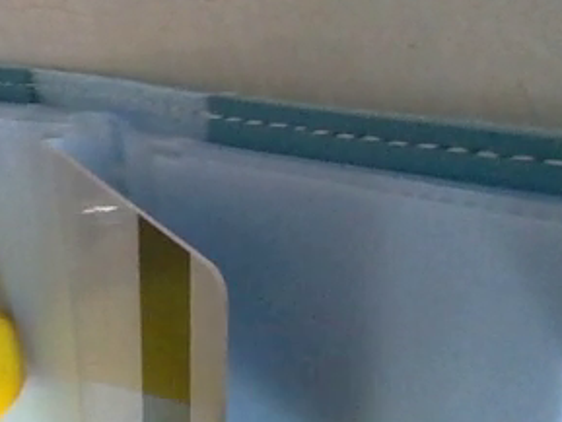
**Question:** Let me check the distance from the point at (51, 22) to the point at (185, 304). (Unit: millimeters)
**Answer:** 54 mm

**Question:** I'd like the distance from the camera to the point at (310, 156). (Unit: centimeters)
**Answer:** 9.4 cm

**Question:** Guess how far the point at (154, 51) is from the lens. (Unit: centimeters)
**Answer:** 10.6 cm

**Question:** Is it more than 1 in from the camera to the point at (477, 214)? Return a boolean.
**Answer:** true

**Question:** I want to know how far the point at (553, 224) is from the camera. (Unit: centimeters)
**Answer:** 7.8 cm

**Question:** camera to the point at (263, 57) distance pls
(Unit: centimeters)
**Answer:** 9.5 cm

